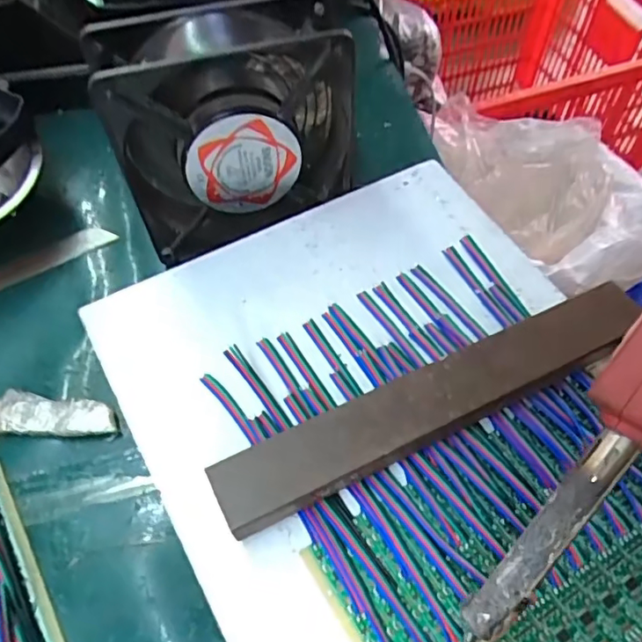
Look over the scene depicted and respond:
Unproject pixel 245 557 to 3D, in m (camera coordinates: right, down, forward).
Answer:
(-0.031, 0.097, 0.225)

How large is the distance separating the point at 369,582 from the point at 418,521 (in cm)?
3.2

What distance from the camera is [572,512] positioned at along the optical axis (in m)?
0.18

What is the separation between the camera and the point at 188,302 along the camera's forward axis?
0.29 meters

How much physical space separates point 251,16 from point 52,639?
0.30 meters

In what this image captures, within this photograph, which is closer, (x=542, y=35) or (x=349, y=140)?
(x=349, y=140)

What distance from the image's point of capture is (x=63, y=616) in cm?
24.4

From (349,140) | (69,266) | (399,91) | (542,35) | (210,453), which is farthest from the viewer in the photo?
(542,35)

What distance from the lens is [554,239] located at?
716mm

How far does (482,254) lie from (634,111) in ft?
3.57

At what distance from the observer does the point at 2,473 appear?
0.28m

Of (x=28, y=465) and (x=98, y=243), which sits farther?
(x=98, y=243)

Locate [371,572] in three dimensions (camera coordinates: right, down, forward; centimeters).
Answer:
(2.0, 10.1, 21.6)

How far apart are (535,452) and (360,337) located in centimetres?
9.6

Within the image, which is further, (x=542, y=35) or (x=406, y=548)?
(x=542, y=35)

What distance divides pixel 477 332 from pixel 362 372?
0.06 meters

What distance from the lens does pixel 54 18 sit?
15.41 inches

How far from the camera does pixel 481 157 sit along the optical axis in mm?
853

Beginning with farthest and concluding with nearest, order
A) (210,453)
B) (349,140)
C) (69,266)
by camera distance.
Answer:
(69,266) > (349,140) > (210,453)

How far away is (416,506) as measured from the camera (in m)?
0.23

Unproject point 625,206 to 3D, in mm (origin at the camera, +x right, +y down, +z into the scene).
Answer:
(425, -156, 806)

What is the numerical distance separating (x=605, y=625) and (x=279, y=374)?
170 millimetres

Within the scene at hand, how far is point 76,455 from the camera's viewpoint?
28.7cm
